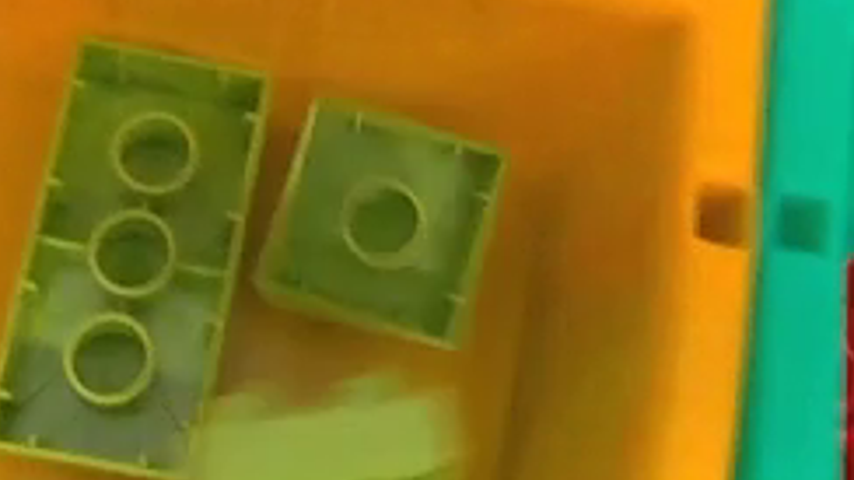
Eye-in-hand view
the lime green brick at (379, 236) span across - 0.03 m
